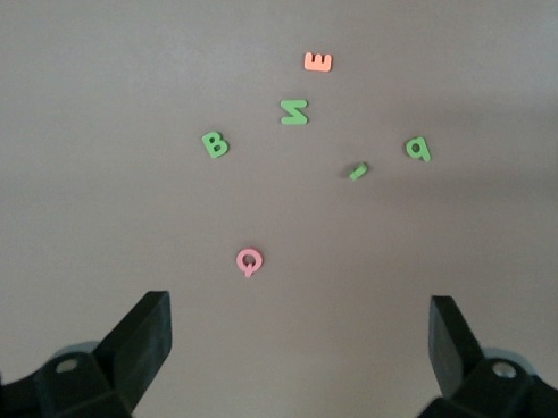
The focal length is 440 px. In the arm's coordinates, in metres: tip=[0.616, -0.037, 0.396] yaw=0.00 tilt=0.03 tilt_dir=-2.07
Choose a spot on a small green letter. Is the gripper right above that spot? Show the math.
Small green letter: at (215, 144)
Going straight down, the gripper lands at: (325, 163)
Gap right in the picture: about -0.137 m
Gap up in the picture: about 0.027 m
Picture right, in the arm's axes = (cos(yaw), sin(yaw)) = (cos(0.00), sin(0.00)) = (1.000, 0.000)
Picture up, in the arm's axes = (-sin(yaw), cos(yaw)) = (0.000, 1.000)
Move = gap right * picture right + gap up * picture up = -0.137 * (1.000, 0.000) + 0.027 * (0.000, 1.000) = (-0.137, 0.027) m
New position = tip + move = (0.616, -0.037) + (-0.137, 0.027) = (0.479, -0.010) m
Length of the move = sqrt((-0.137)^2 + 0.027^2) = 0.140 m
Lined up (within 0.02 m)? 0.140 >= 0.02, so no
